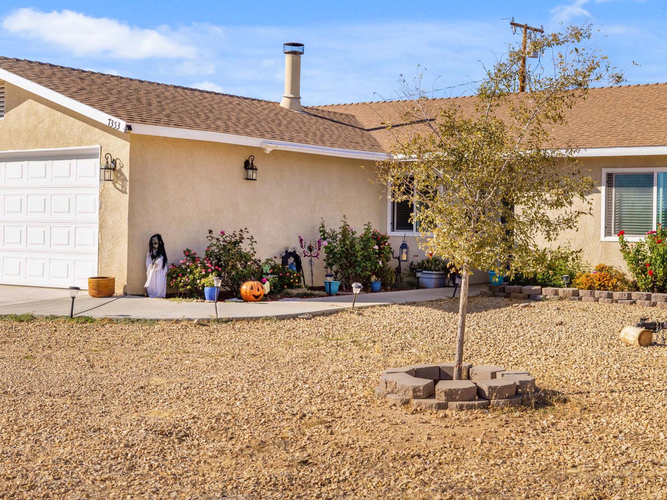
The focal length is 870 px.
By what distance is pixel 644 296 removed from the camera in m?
13.7

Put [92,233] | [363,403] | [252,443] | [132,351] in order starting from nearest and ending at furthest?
[252,443], [363,403], [132,351], [92,233]

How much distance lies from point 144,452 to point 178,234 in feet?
29.5

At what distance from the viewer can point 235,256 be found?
14758 millimetres

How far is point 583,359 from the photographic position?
891 centimetres

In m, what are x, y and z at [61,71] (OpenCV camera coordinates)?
(-4.83, -3.21, 16.20)

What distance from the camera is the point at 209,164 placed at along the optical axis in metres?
14.9

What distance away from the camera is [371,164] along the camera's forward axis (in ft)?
57.4

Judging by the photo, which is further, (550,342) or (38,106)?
(38,106)

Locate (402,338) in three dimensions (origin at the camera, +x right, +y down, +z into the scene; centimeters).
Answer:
(85, 109, 1058)

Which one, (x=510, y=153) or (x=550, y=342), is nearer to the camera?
(x=510, y=153)

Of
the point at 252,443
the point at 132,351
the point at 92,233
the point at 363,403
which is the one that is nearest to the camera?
the point at 252,443

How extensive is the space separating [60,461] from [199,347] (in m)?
4.46

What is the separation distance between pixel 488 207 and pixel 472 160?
0.42 m

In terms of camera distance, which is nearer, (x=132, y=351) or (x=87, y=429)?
(x=87, y=429)

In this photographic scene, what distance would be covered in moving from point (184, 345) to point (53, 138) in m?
6.34

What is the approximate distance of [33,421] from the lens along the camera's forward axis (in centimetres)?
677

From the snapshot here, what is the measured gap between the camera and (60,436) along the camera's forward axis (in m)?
6.29

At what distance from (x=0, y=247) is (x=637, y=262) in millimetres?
11136

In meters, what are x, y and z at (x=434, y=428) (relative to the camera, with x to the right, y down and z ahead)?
(0.74, 1.30, 6.30)

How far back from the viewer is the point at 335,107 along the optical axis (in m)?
22.3

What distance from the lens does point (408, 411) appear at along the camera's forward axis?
6.79 m

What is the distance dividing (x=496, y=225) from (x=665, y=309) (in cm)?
711
